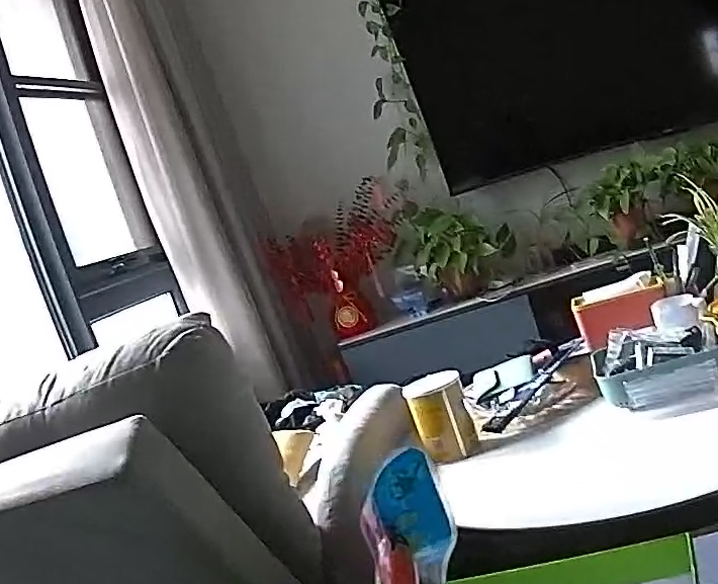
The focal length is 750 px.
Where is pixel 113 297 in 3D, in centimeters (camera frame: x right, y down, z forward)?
(-77.1, -0.4, 229.6)

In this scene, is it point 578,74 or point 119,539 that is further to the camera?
point 578,74

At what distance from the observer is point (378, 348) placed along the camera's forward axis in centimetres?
261.7

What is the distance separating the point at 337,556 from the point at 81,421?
37.8 centimetres

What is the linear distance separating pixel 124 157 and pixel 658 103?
1.87 metres

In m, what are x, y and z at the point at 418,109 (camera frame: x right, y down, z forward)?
(0.205, -0.662, 2.662)

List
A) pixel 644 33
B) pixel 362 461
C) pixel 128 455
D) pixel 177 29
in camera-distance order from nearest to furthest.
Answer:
pixel 128 455
pixel 362 461
pixel 644 33
pixel 177 29

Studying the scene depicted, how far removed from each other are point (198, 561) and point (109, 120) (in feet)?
7.20

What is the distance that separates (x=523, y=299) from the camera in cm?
246.9

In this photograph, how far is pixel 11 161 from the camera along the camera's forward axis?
2.04 m

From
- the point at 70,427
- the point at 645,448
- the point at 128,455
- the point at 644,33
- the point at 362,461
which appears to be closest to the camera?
the point at 128,455

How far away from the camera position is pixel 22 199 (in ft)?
6.70

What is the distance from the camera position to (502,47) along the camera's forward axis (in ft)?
8.31

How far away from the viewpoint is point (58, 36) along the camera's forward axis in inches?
97.54

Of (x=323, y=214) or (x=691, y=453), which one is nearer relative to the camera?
(x=691, y=453)

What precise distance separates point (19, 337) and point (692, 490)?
5.752ft

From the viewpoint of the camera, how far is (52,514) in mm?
667

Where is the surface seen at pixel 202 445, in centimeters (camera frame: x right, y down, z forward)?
(-16.4, 15.7, 76.5)

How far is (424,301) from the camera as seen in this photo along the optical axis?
2.66m

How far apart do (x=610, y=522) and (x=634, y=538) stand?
1.28 inches

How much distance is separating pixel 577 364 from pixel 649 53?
66.99 inches

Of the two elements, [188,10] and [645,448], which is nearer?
[645,448]

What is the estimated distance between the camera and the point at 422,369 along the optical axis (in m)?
2.58
